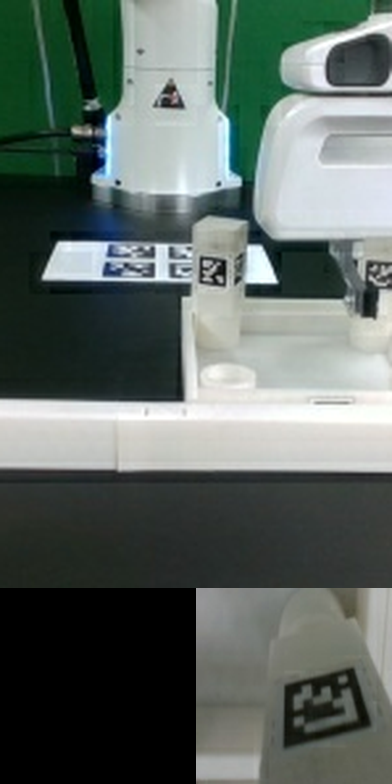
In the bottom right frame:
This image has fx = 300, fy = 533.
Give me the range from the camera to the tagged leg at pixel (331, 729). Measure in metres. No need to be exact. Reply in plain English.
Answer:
The tagged leg at pixel (331, 729) lies at roughly 0.07m from the camera.
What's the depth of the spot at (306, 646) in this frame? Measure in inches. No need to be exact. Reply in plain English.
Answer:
The range from the camera to the spot at (306, 646) is 4in.
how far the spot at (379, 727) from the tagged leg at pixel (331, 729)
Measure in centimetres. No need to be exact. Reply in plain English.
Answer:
Measured in 3D, the distance from the spot at (379, 727) to the tagged leg at pixel (331, 729) is 1cm.
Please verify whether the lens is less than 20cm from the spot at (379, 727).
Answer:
Yes
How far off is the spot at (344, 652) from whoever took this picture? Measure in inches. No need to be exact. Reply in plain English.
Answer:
In this image, the depth of the spot at (344, 652) is roughly 4in.
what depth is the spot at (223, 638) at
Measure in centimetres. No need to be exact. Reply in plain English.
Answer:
In camera coordinates, the spot at (223, 638) has a depth of 14cm.
